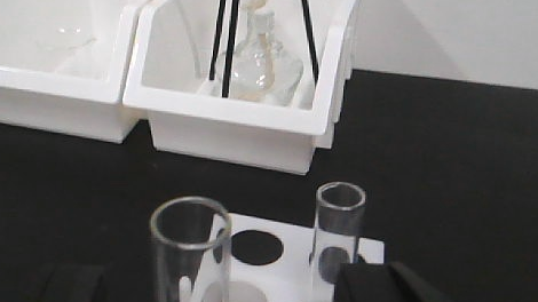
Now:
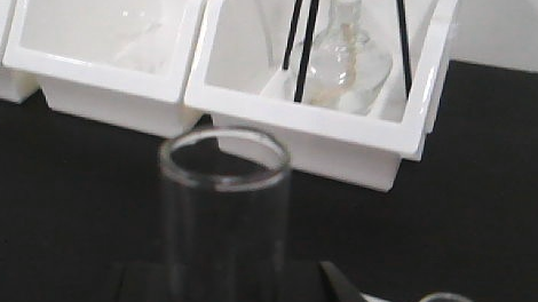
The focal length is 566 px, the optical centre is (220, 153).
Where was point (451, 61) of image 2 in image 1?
[354, 69]
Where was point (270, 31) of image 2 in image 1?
[196, 43]
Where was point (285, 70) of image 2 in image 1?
[211, 80]
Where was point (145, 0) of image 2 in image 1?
[79, 20]
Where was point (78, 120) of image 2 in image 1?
[20, 129]
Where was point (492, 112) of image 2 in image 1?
[389, 108]
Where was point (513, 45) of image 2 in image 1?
[404, 53]
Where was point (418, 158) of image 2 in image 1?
[329, 145]
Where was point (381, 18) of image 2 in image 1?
[292, 30]
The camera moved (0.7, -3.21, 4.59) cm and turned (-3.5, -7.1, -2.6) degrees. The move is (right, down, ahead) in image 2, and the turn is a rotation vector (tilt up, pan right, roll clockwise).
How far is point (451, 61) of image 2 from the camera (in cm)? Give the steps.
Same point in image 1: (354, 69)
Lens distortion: small
Corrected for the turn = (354, 69) rotated by (3.5, 7.1, 2.6) degrees = (437, 37)
Shift in y = 37 - 61 = -24 px
Pixels from centre = 37 - 153 = -116 px
Depth = (focal length * move down - pixels from centre * move ahead) / shift = (566 * (-3.21) - (-116) * 4.59) / (-24) = (-1816.86 - (-532.44)) / (-24) = -1284.42 / (-24) = 53.5 cm
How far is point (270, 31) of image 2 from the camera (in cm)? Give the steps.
Same point in image 1: (196, 43)
Lens distortion: small
Corrected for the turn = (196, 43) rotated by (3.5, 7.1, 2.6) degrees = (272, 7)
Shift in y = 7 - 31 = -24 px
Pixels from centre = 7 - 153 = -146 px
Depth = (focal length * move down - pixels from centre * move ahead) / shift = (566 * (-3.21) - (-146) * 4.59) / (-24) = (-1816.86 - (-670.14)) / (-24) = -1146.72 / (-24) = 47.8 cm
